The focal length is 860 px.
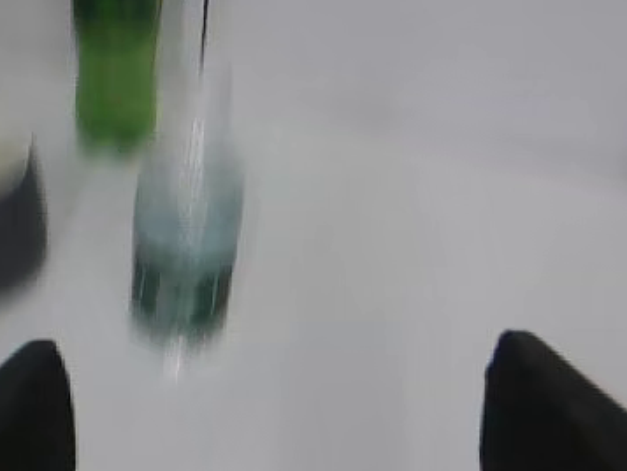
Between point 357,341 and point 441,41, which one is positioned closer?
point 357,341

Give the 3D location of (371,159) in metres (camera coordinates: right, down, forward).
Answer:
(0.043, -0.057, 0.641)

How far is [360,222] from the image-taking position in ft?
1.931

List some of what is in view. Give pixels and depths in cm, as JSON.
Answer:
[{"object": "cestbon", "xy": [187, 232], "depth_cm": 42.6}]

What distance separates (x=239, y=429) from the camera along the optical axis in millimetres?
455

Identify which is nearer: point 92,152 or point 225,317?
point 225,317

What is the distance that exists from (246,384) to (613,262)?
0.900 feet

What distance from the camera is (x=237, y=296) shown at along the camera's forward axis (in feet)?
1.719

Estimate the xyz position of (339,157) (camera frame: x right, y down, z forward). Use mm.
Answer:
(19, -58, 638)

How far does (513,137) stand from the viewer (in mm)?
682

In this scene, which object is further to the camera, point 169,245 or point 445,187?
point 445,187

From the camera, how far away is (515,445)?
4.30 inches

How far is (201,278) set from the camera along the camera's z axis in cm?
44.8

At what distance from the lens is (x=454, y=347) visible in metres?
0.518

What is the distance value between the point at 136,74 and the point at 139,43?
24 mm

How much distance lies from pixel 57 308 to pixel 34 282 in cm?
2.5

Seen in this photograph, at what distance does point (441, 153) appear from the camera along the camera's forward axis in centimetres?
65.8

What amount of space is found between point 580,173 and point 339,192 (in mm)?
194
